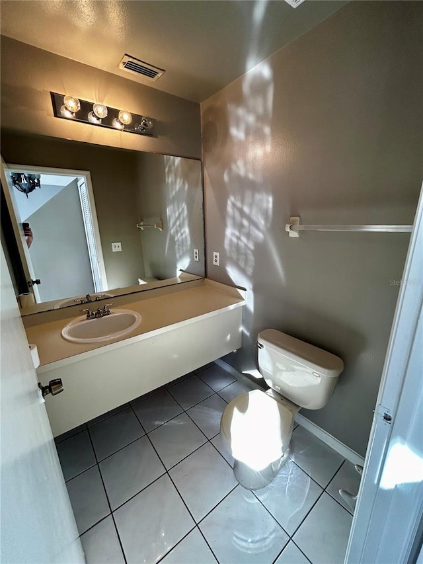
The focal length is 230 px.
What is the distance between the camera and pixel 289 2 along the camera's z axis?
100 centimetres

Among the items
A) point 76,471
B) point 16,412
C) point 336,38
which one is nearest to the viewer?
point 16,412

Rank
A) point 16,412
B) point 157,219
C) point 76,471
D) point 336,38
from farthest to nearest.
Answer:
point 157,219 > point 76,471 > point 336,38 > point 16,412

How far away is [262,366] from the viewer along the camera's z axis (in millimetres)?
1475

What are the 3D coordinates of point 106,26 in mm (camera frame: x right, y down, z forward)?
(-503, -1225, 1121)

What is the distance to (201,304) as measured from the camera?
5.71ft

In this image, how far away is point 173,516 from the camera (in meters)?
1.16

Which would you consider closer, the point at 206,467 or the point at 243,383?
the point at 206,467

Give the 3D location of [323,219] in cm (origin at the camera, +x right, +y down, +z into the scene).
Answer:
(60, -34, 126)

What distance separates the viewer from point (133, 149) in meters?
1.63

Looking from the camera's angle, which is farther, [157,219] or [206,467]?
[157,219]

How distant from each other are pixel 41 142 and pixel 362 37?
5.47 feet

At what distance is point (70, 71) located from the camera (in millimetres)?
1320

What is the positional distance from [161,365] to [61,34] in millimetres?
1835

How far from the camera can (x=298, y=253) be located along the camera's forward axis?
1.41 m

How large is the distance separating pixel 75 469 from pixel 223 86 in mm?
2619

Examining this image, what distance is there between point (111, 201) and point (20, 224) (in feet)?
1.81

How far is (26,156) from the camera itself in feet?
4.28

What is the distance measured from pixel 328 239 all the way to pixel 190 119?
4.66 feet

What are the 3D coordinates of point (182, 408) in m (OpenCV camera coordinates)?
(-0.23, 0.97, 1.80)

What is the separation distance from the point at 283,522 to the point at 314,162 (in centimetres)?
182

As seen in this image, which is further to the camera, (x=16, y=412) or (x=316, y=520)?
(x=316, y=520)

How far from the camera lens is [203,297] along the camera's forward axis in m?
1.89
